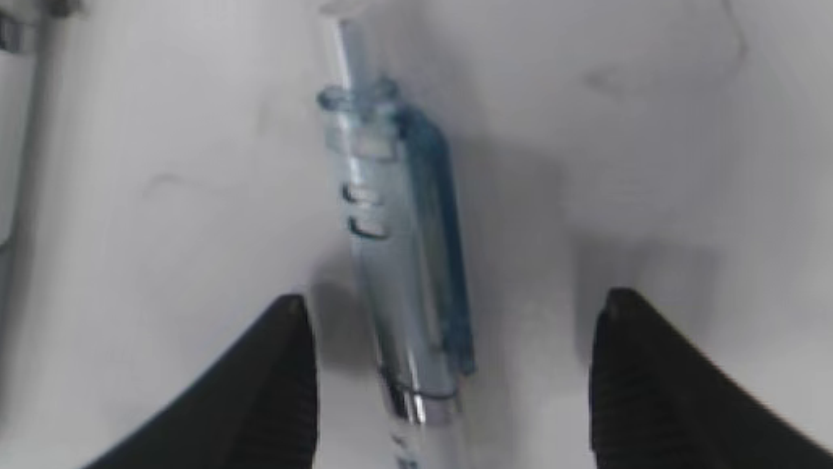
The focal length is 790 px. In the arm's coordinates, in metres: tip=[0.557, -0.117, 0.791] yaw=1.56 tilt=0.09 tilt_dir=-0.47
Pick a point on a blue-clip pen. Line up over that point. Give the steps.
Blue-clip pen: pixel (406, 327)
Spot straight below the gripper: (448, 315)
Error right in the image ~ -0.006 m
Error up in the image ~ 0.004 m
Image right, in the arm's axes = (cos(yaw), sin(yaw)) = (cos(1.56), sin(1.56)) = (0.011, 1.000)
Image up, in the arm's axes = (-sin(yaw), cos(yaw)) = (-1.000, 0.011)
Move = error right * image right + error up * image up = -0.006 * (0.011, 1.000) + 0.004 * (-1.000, 0.011) = (-0.004, -0.006) m
Target = tip + move = (0.557, -0.117) + (-0.004, -0.006) = (0.553, -0.123) m
Length of the move = sqrt((-0.004)**2 + (-0.006)**2) = 0.007 m
Lined up before moving (within 0.02 m)? 0.007 < 0.02, so yes
